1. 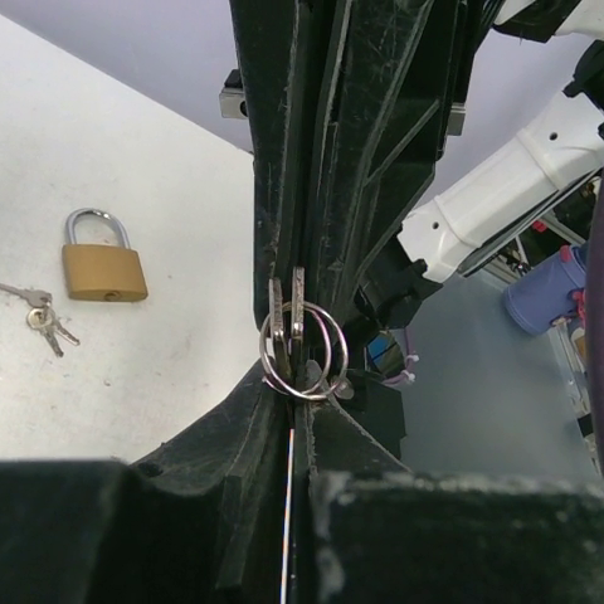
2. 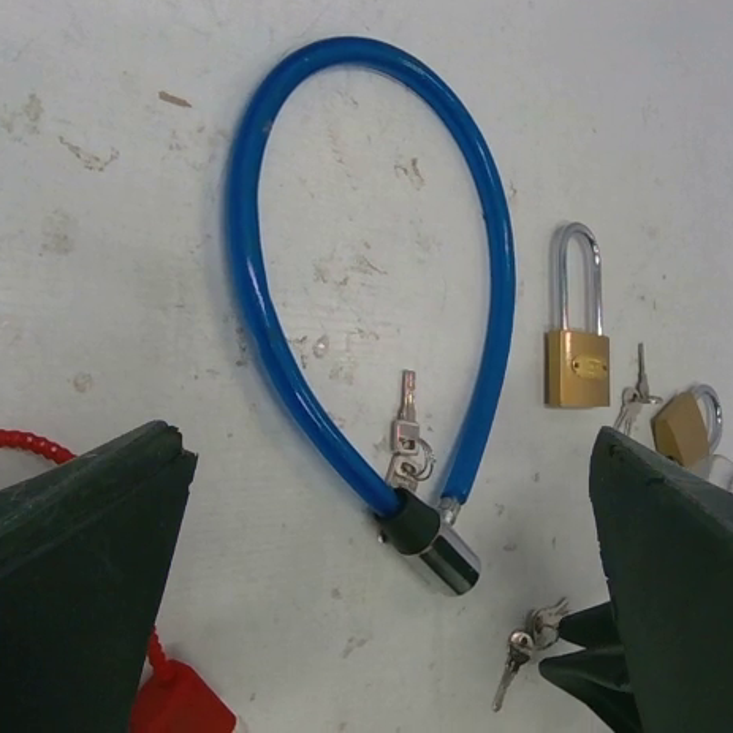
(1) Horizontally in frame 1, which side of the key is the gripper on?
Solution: right
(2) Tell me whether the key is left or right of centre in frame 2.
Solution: right
